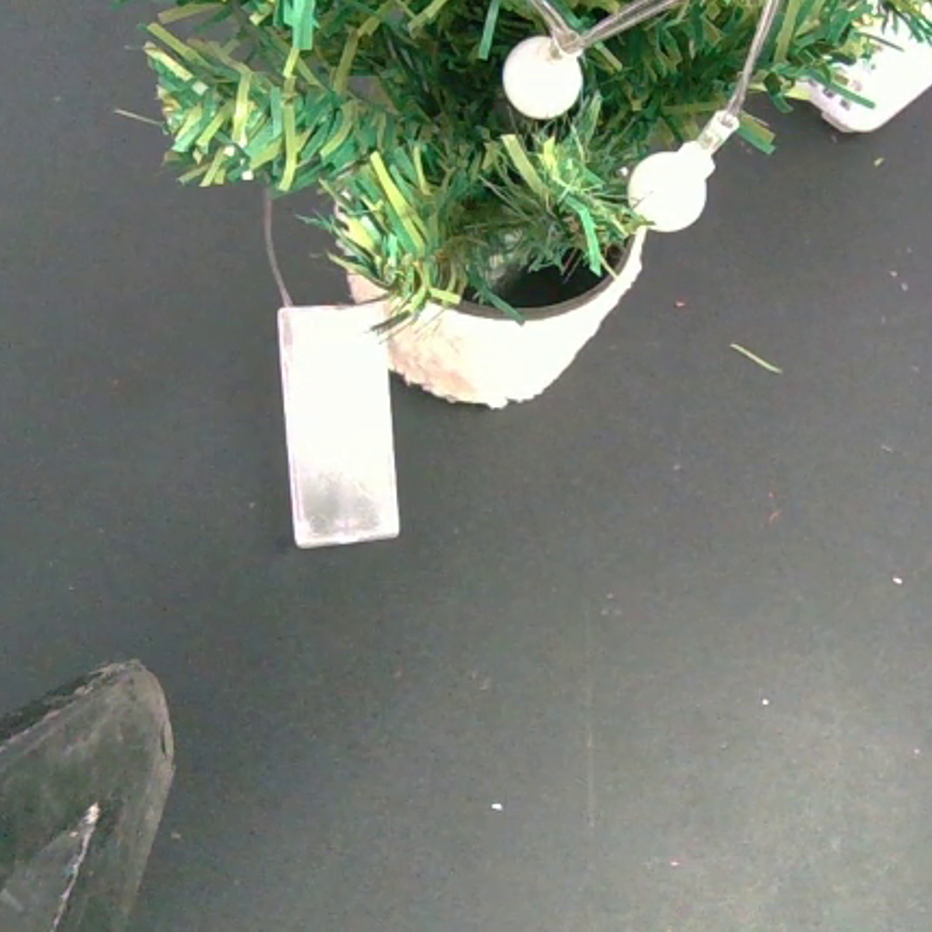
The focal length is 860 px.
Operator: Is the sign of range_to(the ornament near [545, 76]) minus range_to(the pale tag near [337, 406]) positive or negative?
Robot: negative
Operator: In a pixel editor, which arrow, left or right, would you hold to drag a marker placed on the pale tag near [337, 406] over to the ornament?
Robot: right
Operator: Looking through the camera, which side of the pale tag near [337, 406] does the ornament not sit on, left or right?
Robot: left
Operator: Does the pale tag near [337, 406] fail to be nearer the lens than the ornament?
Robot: yes
